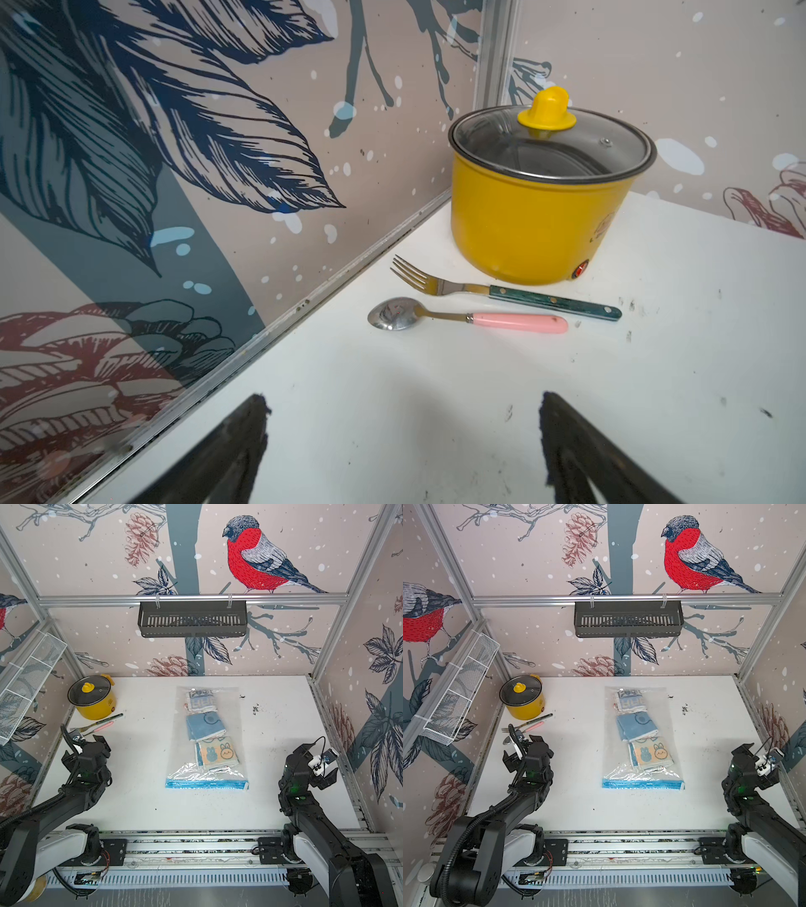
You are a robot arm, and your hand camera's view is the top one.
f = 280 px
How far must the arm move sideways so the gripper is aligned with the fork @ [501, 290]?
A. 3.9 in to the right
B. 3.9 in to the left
A.
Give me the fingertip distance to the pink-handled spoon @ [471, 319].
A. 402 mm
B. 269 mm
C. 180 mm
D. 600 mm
C.
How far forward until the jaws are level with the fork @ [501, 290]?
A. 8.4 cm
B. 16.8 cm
B.
